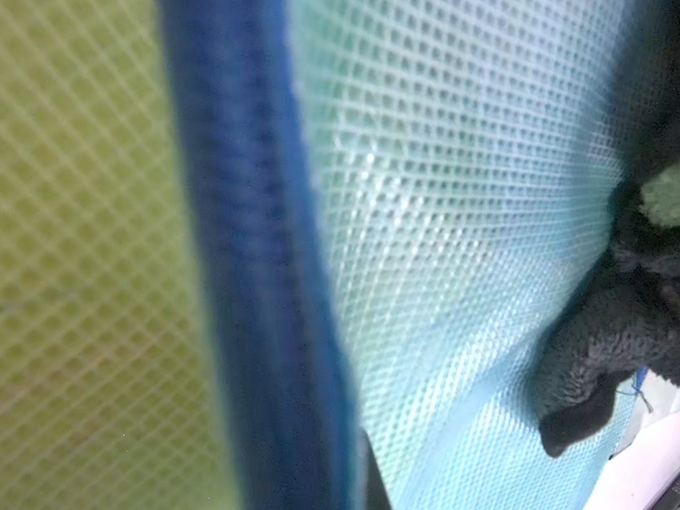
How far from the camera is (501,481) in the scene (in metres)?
0.160

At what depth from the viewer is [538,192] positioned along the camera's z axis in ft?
0.324

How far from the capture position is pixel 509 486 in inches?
6.45

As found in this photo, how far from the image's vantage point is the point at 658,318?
0.141m

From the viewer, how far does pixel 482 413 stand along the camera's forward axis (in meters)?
0.137

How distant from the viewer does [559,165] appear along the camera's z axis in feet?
0.325

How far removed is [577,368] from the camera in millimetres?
137

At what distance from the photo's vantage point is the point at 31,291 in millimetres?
61

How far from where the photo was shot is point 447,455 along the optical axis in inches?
5.28

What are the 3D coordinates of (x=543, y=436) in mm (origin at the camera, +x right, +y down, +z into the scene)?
(71, 58, 152)

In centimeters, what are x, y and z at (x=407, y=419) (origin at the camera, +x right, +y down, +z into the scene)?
(1.8, 4.0, 11.5)
